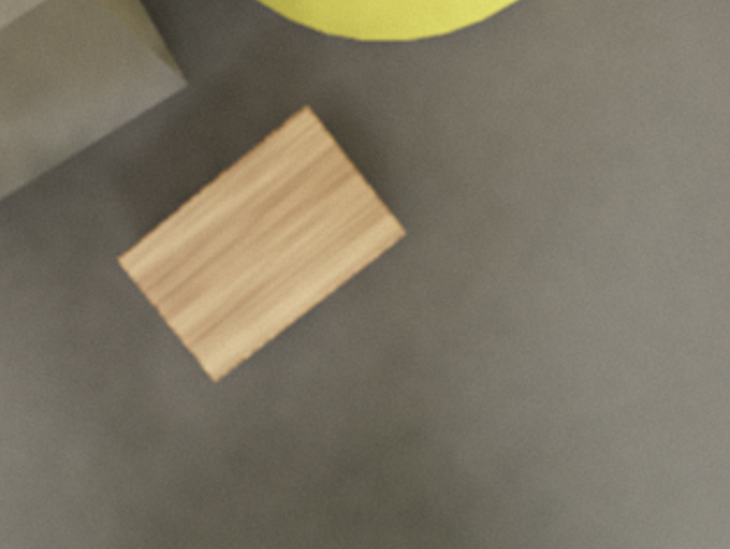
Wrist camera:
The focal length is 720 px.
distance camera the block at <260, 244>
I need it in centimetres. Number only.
11.3
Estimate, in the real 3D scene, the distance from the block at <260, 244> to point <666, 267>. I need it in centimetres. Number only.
7.1
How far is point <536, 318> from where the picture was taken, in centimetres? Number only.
13.1
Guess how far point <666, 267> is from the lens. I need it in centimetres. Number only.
13.2
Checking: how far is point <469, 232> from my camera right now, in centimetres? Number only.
13.0
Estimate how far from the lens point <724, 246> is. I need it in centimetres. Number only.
13.2
